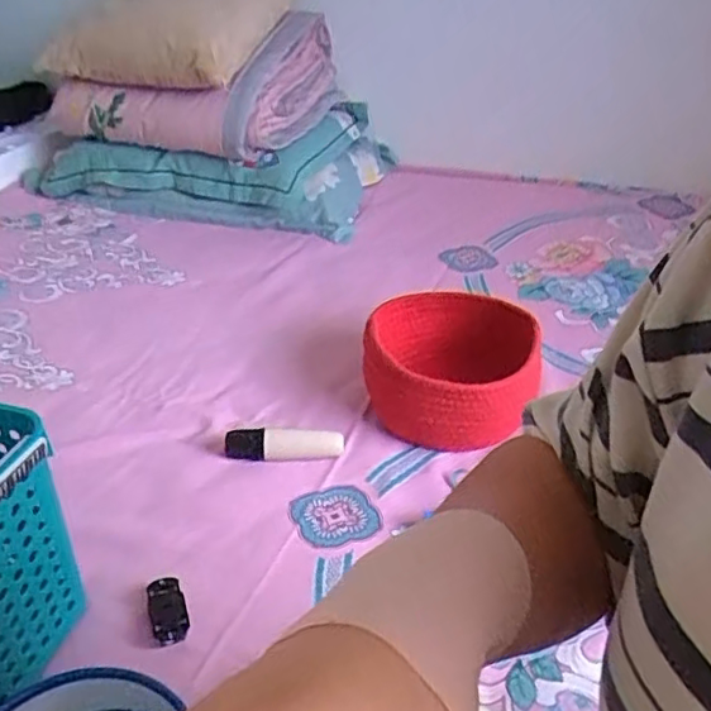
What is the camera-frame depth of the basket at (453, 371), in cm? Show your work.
Edge pixels: (362, 371), (542, 371)
Real span parallel to the image plane: about 21.6 cm
Span in pixels = 542 - 362 = 180 px
Focal length: about 730 px
Depth = focal length * real span / span in pixels = 730 * 21.6 / 180 = 87.6 cm
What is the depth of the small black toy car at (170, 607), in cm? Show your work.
Edge pixels: (160, 578), (175, 643)
Real span parallel to the image plane: about 6.1 cm
Span in pixels = sqrt((175 - 160)^2 + (643 - 578)^2) = 67 px
Depth = focal length * real span / span in pixels = 730 * 6.1 / 67 = 66.5 cm
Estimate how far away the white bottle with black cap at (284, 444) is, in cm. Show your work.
Edge pixels: (223, 445), (344, 445)
Real span parallel to the image plane: about 14.0 cm
Span in pixels = 344 - 223 = 121 px
Depth = focal length * real span / span in pixels = 730 * 14.0 / 121 = 84.5 cm
